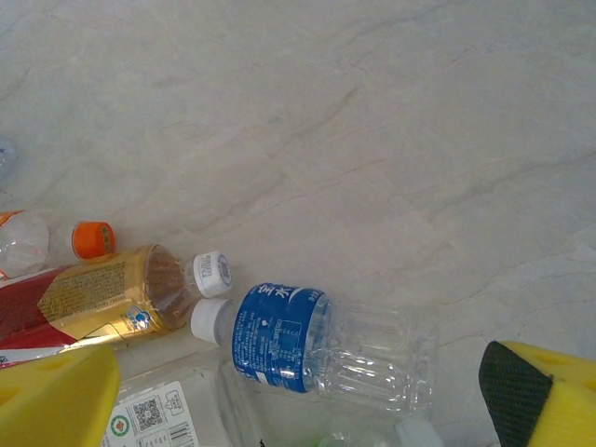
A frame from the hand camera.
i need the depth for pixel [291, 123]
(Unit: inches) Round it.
The camera is separated from pixel [291, 123] by 12 inches.
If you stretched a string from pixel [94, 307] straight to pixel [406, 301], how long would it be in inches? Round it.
The distance of pixel [94, 307] from pixel [406, 301] is about 8 inches.
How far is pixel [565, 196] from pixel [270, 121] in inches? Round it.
A straight line from pixel [565, 196] to pixel [270, 121] would be 9 inches long.
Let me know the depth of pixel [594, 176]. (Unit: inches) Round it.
The depth of pixel [594, 176] is 10 inches.
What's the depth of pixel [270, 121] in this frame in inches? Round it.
Pixel [270, 121] has a depth from the camera of 13 inches.
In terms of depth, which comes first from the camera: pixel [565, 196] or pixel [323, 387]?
Looking at pixel [565, 196] and pixel [323, 387], what sits nearer the lens is pixel [323, 387].
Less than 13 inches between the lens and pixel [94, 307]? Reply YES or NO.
YES.
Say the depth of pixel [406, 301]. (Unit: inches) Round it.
Pixel [406, 301] is at a depth of 10 inches.
